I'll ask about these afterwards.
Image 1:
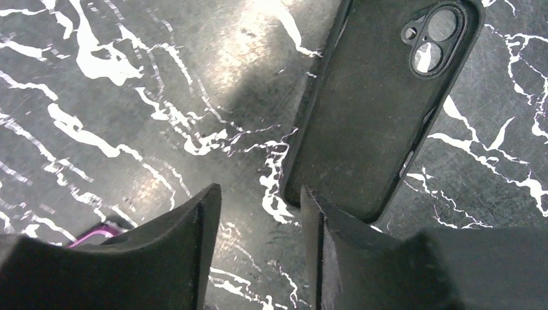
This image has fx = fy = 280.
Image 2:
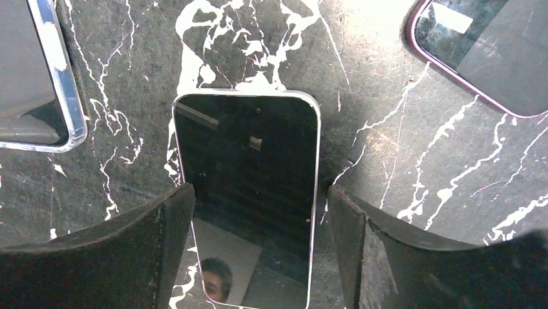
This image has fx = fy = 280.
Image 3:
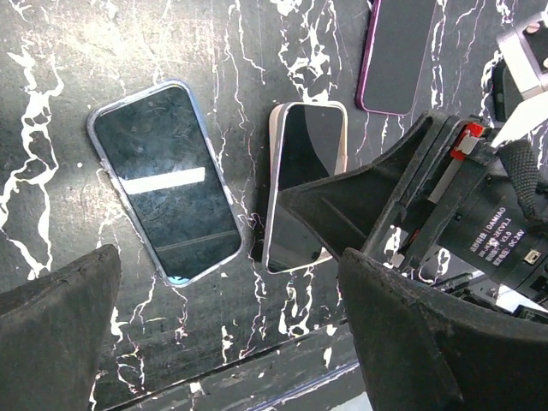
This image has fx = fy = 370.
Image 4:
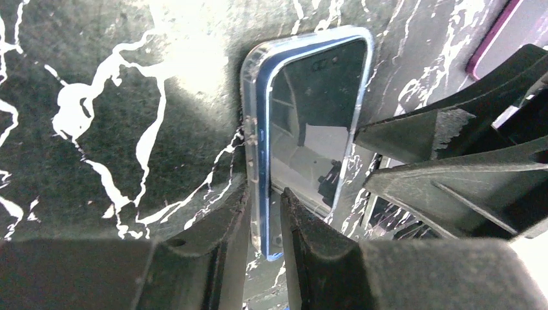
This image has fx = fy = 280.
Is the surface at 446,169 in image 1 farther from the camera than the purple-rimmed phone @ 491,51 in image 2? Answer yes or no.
Yes
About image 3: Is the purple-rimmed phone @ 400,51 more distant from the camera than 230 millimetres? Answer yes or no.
Yes
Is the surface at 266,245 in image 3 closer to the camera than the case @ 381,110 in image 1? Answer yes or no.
No
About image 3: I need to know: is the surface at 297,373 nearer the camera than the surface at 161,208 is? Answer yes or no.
No
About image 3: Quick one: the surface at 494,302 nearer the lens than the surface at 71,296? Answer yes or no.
No
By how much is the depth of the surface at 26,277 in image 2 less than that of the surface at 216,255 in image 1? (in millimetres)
179
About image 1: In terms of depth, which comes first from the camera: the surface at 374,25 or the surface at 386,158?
surface at 374,25
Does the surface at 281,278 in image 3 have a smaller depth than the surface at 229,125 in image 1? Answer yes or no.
No
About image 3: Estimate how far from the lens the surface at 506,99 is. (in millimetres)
471
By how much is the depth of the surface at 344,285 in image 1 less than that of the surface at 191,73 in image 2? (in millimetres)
70
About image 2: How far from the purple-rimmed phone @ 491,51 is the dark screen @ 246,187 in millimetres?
123
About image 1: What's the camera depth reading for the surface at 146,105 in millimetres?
183
